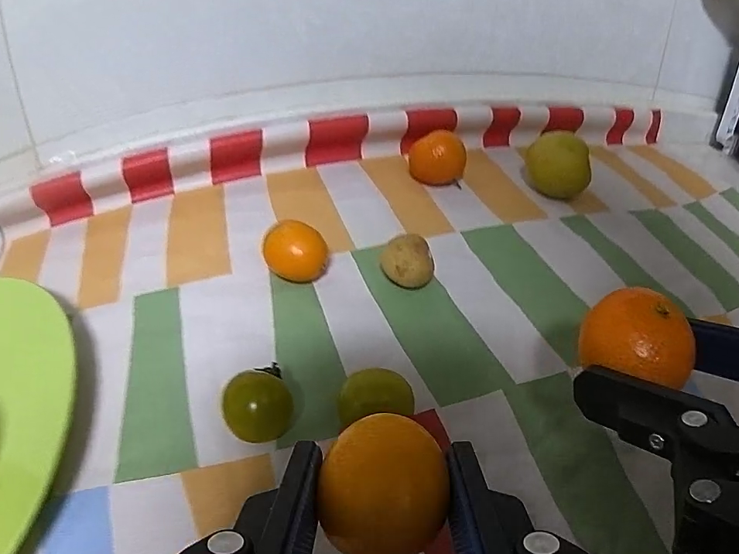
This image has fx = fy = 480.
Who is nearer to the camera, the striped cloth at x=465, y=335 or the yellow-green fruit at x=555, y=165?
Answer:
Going with the striped cloth.
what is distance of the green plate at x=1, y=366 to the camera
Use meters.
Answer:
0.191 m, roughly.
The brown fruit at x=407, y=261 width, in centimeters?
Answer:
My estimate is 2.6 cm.
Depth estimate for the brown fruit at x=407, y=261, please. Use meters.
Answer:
About 0.235 m.
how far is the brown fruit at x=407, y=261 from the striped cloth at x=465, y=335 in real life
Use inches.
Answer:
Roughly 1.8 in in a straight line.
